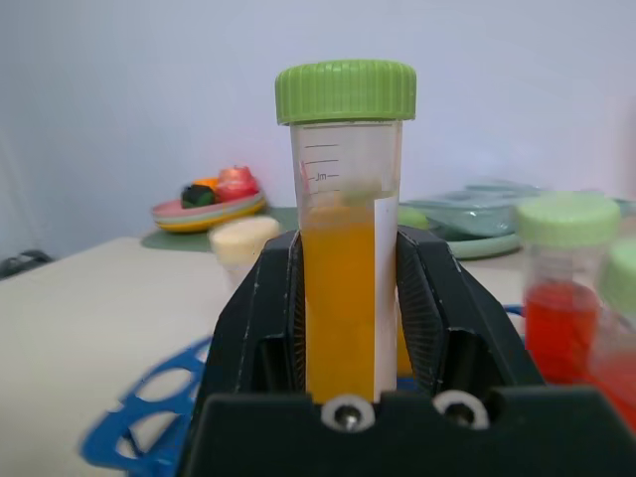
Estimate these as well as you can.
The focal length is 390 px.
Query: distance camera the yellow green-capped tube at pixel (343, 247)
Report lengths in m. Round it.
Result: 0.09 m.
